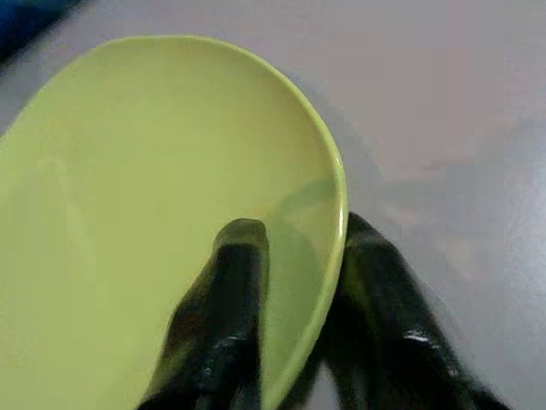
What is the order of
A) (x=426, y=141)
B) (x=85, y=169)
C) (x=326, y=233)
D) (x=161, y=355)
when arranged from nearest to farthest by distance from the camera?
(x=161, y=355) → (x=326, y=233) → (x=426, y=141) → (x=85, y=169)

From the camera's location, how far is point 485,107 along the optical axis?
0.355ft

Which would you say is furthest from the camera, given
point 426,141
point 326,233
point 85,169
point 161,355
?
point 85,169

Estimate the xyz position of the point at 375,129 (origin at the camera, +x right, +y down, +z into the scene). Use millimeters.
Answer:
(32, -24, 117)

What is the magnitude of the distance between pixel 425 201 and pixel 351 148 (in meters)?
0.03

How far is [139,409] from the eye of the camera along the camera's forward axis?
0.06 meters

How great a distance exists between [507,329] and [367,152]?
0.193 feet

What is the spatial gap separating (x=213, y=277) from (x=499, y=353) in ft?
0.21

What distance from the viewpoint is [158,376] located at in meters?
0.06

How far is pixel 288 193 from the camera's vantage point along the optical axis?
107 millimetres

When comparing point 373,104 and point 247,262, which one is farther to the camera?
point 373,104

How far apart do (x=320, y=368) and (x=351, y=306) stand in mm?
27

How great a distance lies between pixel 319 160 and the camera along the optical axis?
101mm

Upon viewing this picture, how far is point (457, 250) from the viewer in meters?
0.10

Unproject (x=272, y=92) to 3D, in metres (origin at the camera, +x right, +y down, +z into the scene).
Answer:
(0.000, -0.037, 0.121)

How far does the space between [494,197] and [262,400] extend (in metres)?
0.08

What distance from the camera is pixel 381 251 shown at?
7.4 cm

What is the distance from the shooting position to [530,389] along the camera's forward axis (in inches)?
3.05

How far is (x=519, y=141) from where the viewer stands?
0.10 metres

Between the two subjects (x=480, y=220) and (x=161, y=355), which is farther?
(x=480, y=220)

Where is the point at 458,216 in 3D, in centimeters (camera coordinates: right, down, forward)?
(5.0, 0.3, 10.0)

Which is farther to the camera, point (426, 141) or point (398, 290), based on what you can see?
point (426, 141)

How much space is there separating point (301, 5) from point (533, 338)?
0.16 meters
